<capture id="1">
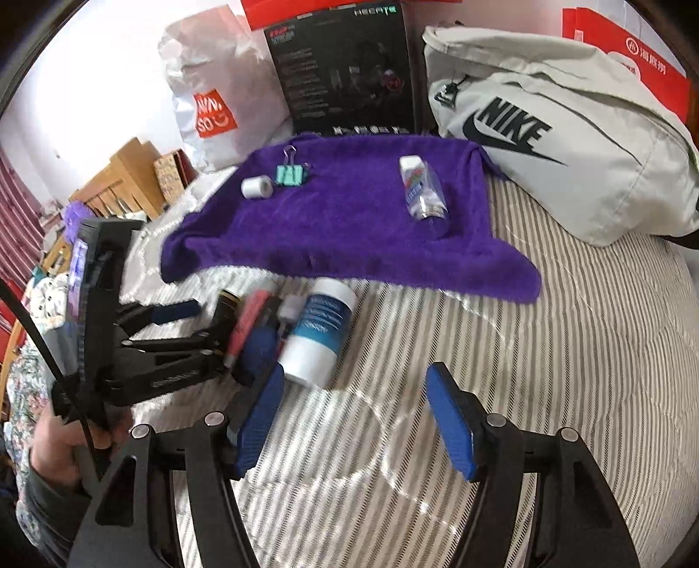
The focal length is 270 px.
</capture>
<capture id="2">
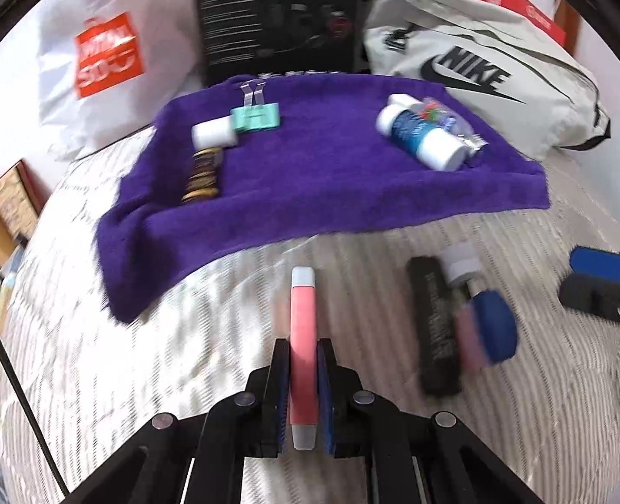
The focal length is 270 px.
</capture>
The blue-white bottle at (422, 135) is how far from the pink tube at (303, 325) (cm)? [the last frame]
17

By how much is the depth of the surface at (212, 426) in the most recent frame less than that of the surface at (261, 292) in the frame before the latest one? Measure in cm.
17

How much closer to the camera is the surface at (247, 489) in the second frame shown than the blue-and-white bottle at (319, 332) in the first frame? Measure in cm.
9

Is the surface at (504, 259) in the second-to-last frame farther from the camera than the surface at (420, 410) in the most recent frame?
Yes.

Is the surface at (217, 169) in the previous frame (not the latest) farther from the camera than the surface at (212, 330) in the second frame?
Yes.

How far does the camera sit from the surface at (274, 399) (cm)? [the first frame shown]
10

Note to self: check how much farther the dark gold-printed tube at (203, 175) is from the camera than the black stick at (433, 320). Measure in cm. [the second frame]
6

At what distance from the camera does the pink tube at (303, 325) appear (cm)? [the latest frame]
12

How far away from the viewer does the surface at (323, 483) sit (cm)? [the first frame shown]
15

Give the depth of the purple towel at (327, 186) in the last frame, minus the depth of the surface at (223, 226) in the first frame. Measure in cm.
-17

